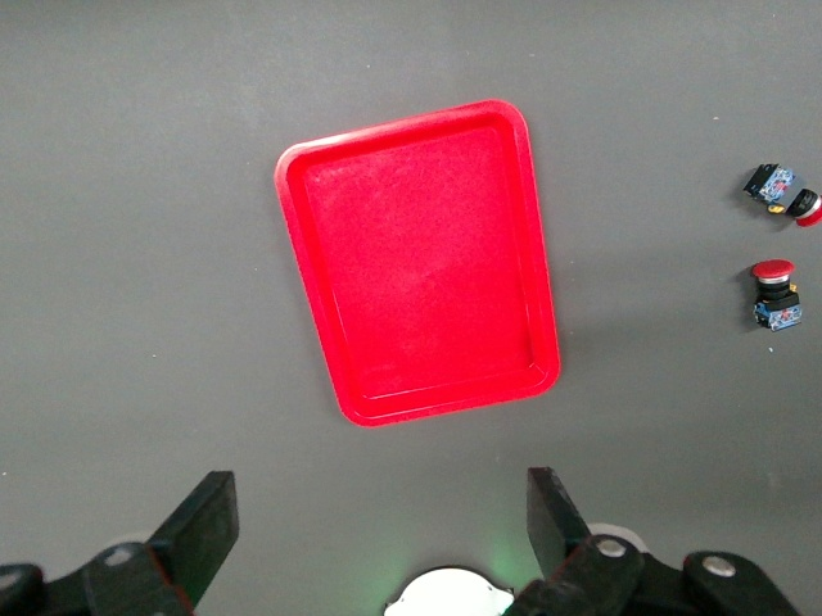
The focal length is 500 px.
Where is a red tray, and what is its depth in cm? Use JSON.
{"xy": [412, 212], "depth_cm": 55.0}
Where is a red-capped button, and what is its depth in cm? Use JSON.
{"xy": [777, 268], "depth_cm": 55.0}
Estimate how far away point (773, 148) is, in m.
0.530
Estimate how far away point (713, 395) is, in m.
0.616
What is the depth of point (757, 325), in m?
0.589
